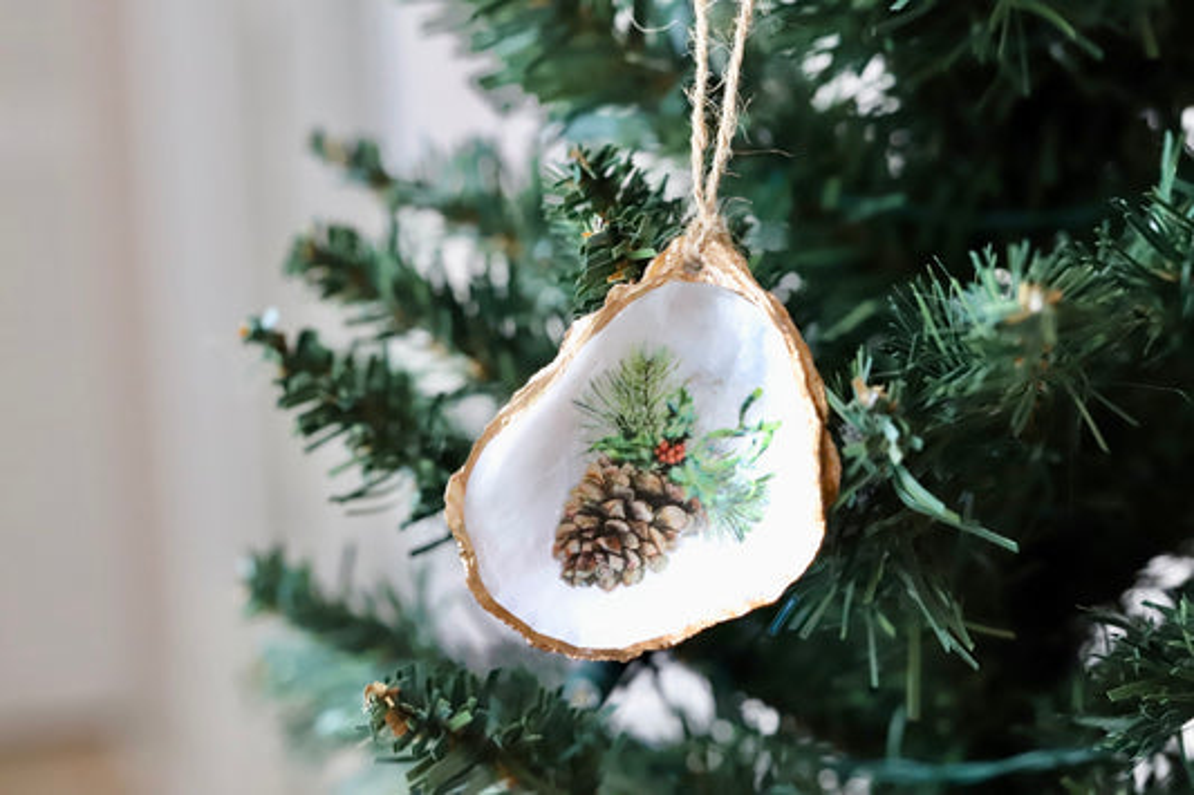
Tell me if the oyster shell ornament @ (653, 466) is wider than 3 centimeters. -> yep
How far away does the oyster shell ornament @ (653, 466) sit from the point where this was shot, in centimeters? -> 31.1 centimeters
